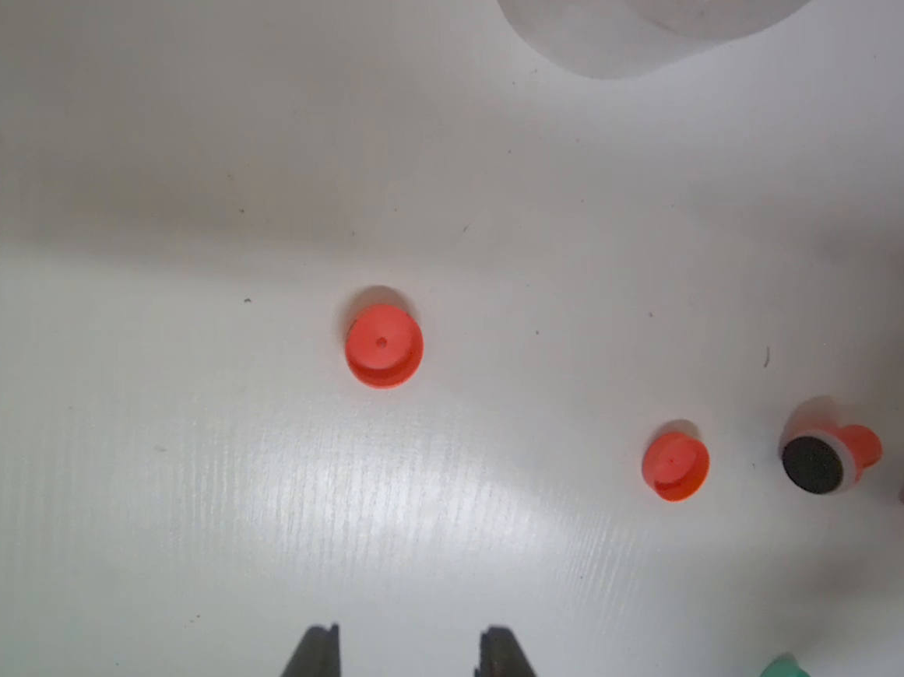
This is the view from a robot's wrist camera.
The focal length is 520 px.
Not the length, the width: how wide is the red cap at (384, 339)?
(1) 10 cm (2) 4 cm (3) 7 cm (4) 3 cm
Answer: 4
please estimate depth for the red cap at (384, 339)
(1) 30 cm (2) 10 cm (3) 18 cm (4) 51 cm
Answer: 3
